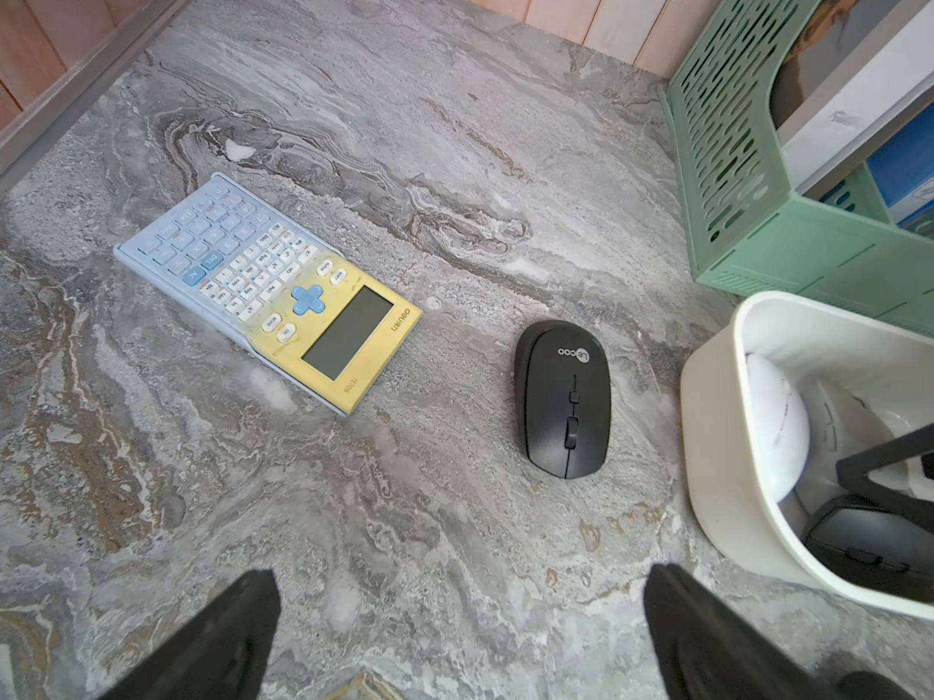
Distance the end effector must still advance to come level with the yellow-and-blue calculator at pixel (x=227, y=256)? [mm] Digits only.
171
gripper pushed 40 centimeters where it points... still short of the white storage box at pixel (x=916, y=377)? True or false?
false
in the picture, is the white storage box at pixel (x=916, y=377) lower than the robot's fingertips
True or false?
false
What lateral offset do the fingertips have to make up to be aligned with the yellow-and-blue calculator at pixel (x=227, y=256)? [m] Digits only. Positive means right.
-0.138
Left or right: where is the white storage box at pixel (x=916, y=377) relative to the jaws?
right
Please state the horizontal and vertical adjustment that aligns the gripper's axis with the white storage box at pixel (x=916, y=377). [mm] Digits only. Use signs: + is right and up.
(328, -51)
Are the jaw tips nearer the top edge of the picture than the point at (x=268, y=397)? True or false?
false
